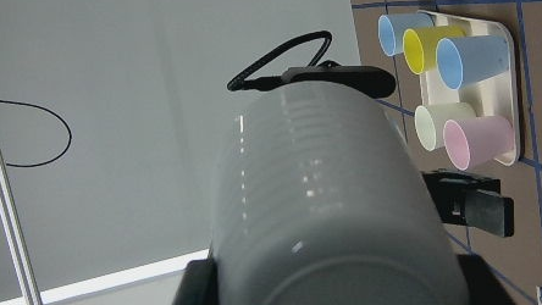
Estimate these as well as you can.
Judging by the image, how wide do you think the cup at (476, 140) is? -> About 6.6cm across.
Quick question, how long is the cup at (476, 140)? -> I make the cup at (476, 140) about 10.3cm.
